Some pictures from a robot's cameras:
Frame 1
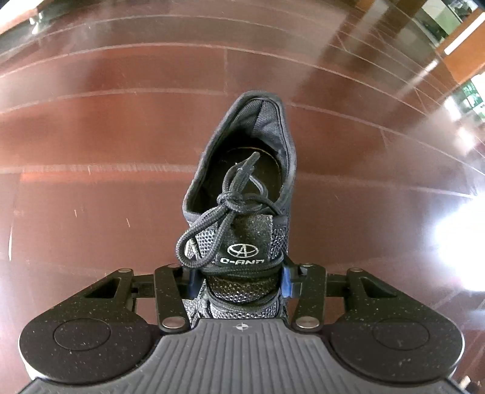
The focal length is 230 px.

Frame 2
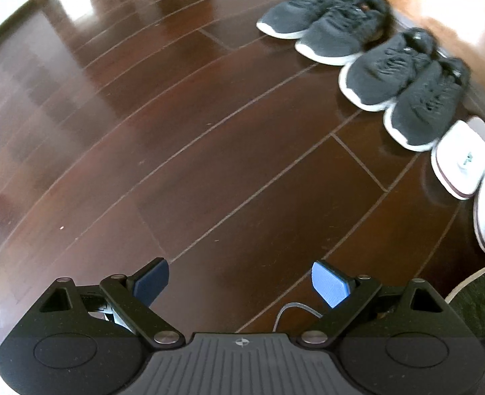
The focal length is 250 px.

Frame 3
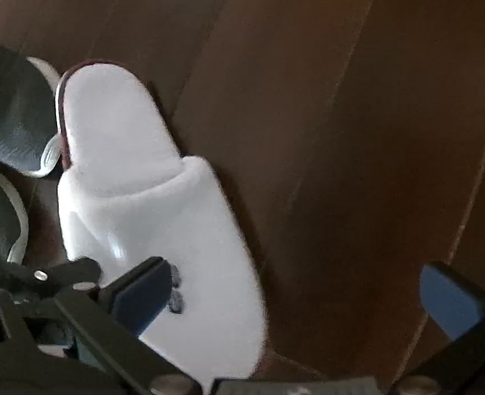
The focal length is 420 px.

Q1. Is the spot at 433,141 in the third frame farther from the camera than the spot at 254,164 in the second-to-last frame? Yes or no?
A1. no

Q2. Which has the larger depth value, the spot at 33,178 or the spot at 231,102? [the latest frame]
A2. spot at 33,178

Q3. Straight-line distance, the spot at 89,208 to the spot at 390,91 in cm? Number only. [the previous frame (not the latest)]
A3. 49.0

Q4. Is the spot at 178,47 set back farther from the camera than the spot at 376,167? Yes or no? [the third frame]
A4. yes

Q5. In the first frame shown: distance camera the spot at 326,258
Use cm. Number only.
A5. 22.3

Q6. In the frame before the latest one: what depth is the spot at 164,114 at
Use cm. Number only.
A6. 35.9

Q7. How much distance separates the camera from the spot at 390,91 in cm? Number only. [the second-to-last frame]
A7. 31.6

